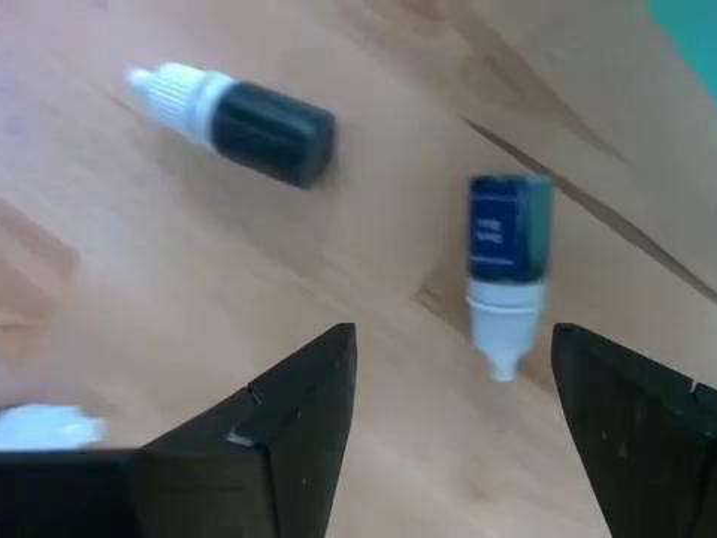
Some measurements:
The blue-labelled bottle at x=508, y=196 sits 10.3 cm from the camera.
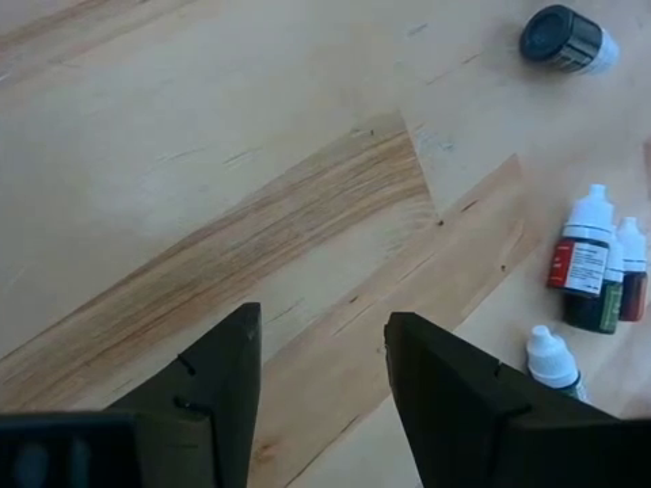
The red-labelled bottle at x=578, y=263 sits 18.0 cm from the camera.
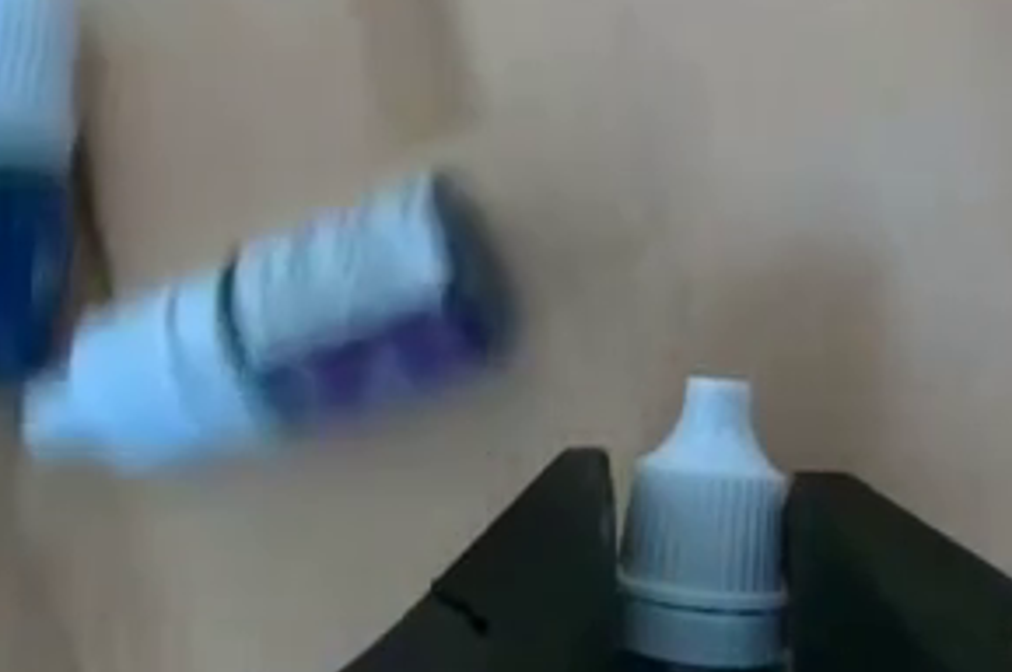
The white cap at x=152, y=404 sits 10.2 cm from the camera.
